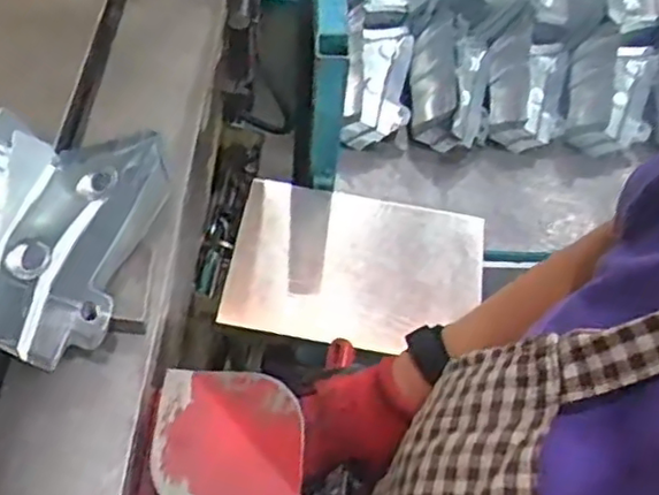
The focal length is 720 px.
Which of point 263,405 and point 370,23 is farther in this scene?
point 370,23

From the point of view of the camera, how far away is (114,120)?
85.3 centimetres

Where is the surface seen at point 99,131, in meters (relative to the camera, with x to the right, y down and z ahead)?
(-0.271, -0.136, 0.849)

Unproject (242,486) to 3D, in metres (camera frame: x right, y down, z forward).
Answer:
(-0.066, 0.180, 0.546)

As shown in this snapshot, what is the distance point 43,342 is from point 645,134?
1109 mm

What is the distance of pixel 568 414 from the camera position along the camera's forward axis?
0.859ft

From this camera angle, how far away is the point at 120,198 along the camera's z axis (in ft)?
2.090

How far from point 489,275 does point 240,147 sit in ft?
1.462

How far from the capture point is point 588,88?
1.302m

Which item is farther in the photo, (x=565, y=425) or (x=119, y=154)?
(x=119, y=154)

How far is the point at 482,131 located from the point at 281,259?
54.1cm

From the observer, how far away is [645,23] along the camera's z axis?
1328 millimetres

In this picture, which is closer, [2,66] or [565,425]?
[565,425]

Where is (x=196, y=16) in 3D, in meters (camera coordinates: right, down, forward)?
(-0.168, -0.290, 0.908)

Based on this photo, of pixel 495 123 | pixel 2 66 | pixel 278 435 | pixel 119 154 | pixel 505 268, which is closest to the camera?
pixel 278 435

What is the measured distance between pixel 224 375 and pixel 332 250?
0.390 m

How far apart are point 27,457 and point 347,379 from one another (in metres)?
0.269

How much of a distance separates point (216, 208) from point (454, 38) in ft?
1.932

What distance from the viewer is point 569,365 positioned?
0.880 feet

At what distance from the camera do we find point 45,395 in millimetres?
608

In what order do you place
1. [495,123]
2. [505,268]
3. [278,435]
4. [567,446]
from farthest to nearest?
[495,123] → [505,268] → [278,435] → [567,446]

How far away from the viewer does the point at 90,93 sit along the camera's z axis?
0.850 meters

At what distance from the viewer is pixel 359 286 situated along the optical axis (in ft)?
3.099
